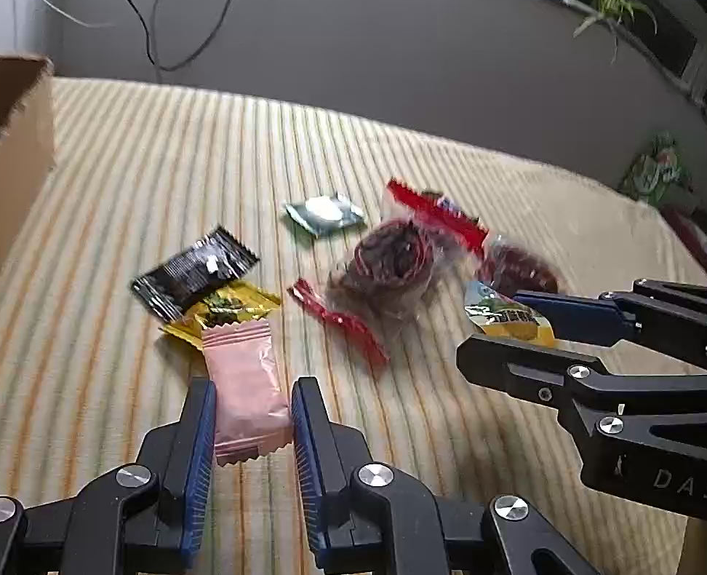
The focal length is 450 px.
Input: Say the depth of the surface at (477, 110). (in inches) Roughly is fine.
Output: About 29 inches
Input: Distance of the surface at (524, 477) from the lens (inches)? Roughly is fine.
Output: About 7 inches
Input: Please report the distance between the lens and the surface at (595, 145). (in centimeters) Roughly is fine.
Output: About 84 centimeters
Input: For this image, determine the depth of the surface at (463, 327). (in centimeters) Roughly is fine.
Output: About 23 centimeters
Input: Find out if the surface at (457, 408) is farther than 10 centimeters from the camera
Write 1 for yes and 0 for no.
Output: 1
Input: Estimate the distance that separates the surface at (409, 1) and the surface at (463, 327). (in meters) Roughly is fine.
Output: About 0.57 meters
